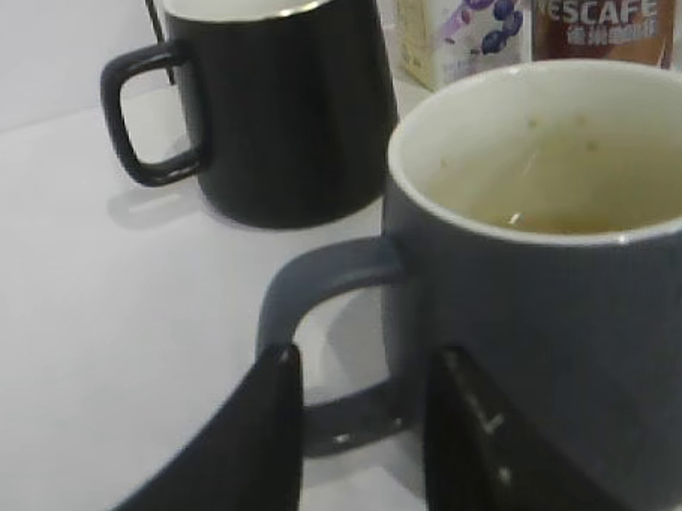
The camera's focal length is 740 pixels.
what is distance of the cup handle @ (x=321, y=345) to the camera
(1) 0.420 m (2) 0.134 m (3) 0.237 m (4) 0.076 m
(3) 0.237 m

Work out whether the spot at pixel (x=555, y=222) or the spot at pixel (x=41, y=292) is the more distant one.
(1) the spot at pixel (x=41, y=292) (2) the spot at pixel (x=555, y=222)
(1) the spot at pixel (x=41, y=292)

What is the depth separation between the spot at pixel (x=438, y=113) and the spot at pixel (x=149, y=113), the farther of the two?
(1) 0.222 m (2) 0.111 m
(1) 0.222 m

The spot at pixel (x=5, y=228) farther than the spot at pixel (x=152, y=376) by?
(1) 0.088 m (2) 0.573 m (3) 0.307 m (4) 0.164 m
(1) 0.088 m

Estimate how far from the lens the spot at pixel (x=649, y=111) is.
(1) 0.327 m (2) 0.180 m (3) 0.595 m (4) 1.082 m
(2) 0.180 m

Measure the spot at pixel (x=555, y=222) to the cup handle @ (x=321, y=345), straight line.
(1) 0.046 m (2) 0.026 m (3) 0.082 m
(3) 0.082 m

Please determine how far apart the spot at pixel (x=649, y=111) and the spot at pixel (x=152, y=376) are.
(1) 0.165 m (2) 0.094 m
(1) 0.165 m

